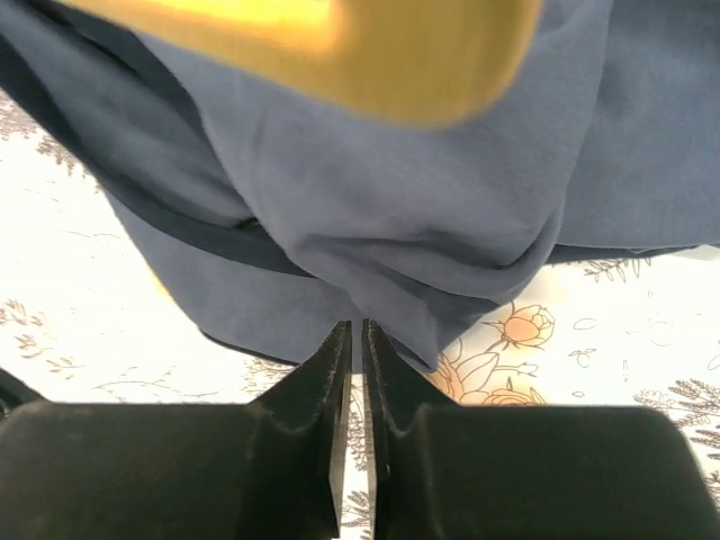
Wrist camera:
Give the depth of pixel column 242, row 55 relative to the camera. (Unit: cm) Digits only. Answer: 12.3
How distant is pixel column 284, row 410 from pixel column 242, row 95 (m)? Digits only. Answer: 0.091
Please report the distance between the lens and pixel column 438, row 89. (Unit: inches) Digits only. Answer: 4.6
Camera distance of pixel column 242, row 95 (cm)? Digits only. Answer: 12.4
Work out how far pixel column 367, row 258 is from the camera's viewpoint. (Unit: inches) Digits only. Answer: 5.3
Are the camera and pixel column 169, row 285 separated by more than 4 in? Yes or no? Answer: Yes
